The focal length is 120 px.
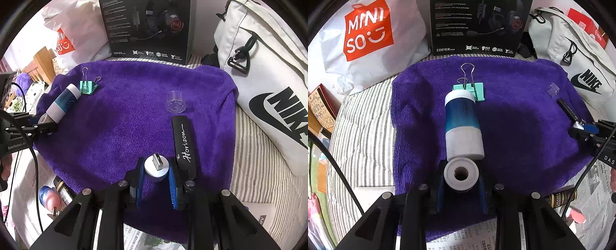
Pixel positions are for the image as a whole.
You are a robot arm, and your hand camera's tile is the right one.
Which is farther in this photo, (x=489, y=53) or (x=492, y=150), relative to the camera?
(x=489, y=53)

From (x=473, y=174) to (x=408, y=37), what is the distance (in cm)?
22.1

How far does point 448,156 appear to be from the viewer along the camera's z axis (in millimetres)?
104

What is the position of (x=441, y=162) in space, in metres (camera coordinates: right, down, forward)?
(-0.018, 0.034, 0.107)

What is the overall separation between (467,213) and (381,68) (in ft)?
0.808

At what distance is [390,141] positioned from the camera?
5.48 inches

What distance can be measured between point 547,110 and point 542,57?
0.189 m

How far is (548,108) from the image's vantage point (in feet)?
0.578

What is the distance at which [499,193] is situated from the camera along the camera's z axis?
0.067 m

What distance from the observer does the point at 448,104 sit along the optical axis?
0.413 feet

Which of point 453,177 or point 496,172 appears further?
point 496,172

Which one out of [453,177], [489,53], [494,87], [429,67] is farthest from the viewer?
[489,53]

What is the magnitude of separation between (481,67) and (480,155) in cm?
14.7

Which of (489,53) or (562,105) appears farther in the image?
(489,53)

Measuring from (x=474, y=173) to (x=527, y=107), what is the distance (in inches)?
5.46

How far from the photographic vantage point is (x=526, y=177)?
11.9 cm

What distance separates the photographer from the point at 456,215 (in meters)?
0.098

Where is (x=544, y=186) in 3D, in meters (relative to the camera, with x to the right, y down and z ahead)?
(0.104, 0.075, 0.112)

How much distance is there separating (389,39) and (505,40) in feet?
0.791

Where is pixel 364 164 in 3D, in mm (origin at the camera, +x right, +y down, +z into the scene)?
(-131, 51, 118)

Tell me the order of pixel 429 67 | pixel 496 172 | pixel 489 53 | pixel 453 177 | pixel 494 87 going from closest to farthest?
pixel 453 177, pixel 496 172, pixel 429 67, pixel 494 87, pixel 489 53

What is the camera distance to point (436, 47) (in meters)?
0.221

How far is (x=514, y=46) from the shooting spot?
9.38 inches
